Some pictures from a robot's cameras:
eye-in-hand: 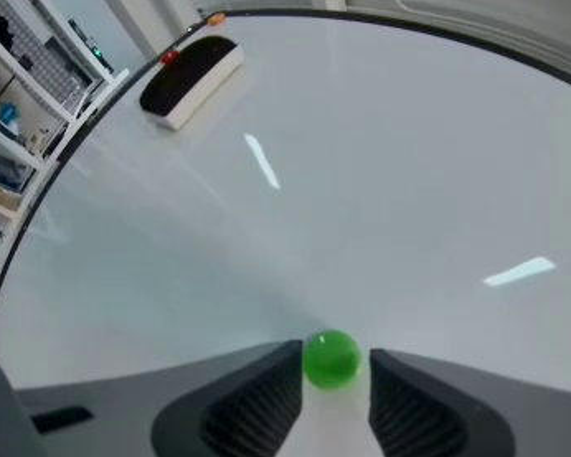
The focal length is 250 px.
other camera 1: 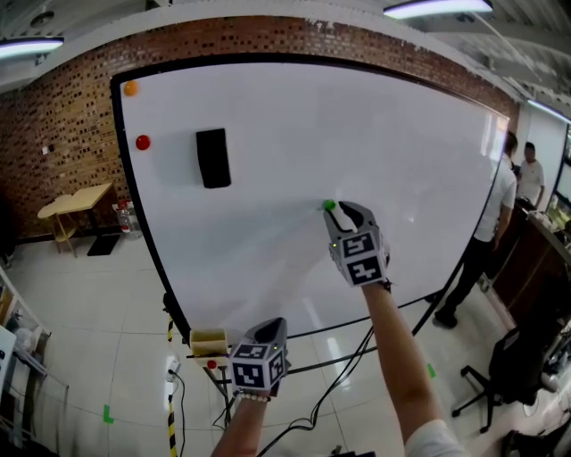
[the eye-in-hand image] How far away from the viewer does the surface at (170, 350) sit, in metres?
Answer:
Roughly 0.156 meters from the viewpoint.
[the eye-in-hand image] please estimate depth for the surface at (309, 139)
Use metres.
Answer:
The surface at (309, 139) sits about 0.184 meters away.
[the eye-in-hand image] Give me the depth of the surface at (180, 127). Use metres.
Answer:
I'd estimate 0.236 meters.
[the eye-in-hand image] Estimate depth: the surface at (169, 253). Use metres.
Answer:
The surface at (169, 253) sits about 0.184 meters away.
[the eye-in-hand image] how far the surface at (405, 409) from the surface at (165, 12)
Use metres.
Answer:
About 3.267 meters, straight-line.
